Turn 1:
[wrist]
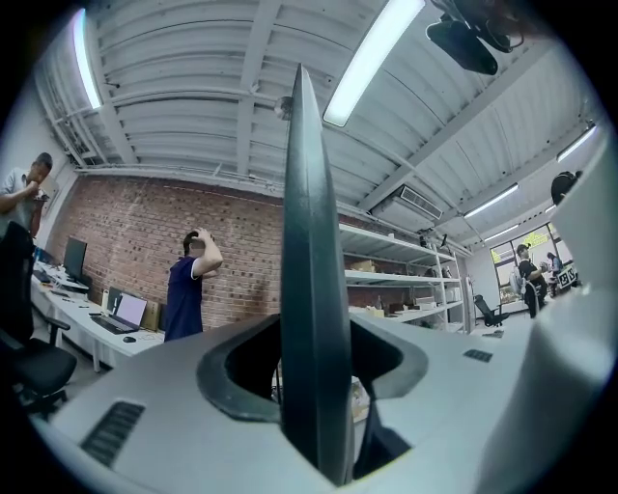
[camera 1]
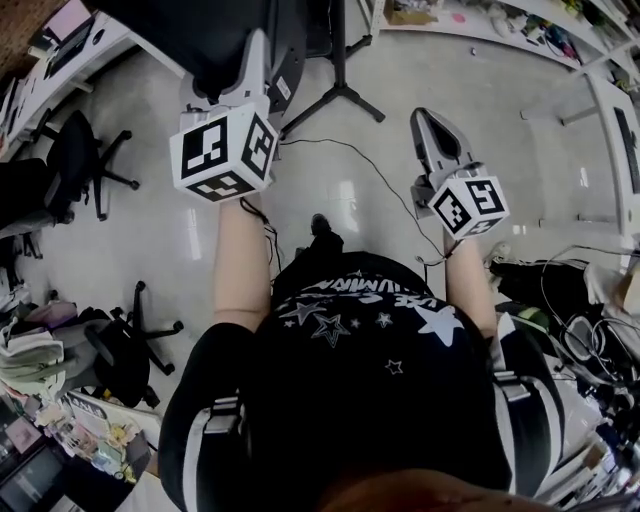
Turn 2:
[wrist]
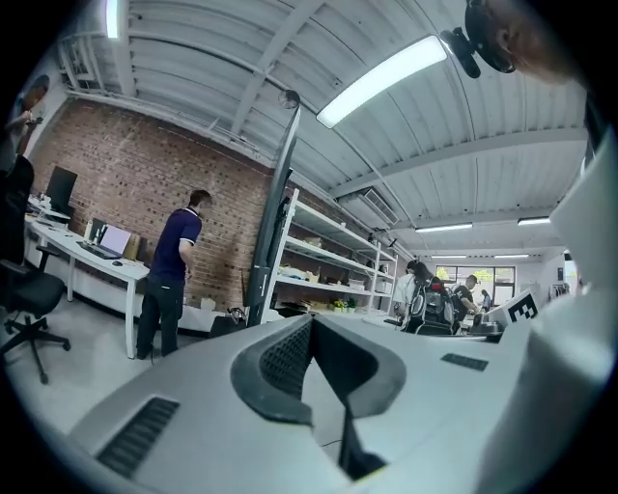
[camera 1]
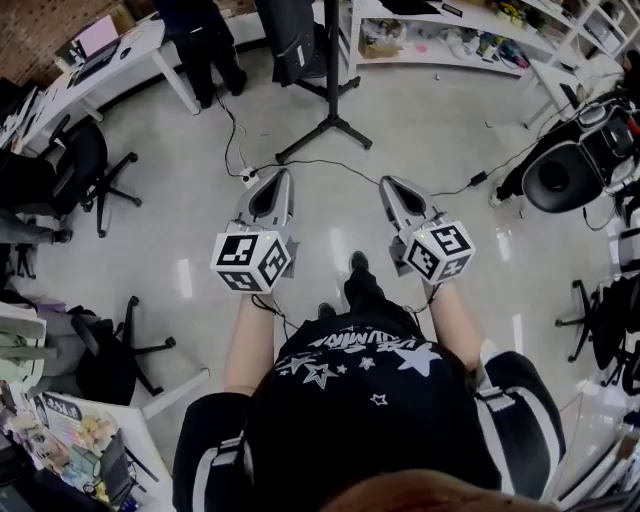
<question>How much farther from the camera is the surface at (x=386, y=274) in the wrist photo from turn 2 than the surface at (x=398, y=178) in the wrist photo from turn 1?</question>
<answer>1.19m</answer>
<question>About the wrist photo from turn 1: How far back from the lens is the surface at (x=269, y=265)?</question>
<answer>1.59m</answer>
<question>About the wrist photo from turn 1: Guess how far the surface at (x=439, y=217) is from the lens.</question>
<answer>2.20m</answer>
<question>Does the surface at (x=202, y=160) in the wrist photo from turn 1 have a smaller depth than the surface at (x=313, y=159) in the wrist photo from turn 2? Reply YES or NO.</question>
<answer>YES</answer>
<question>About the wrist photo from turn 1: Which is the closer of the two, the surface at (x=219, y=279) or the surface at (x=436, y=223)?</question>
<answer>The surface at (x=219, y=279)</answer>
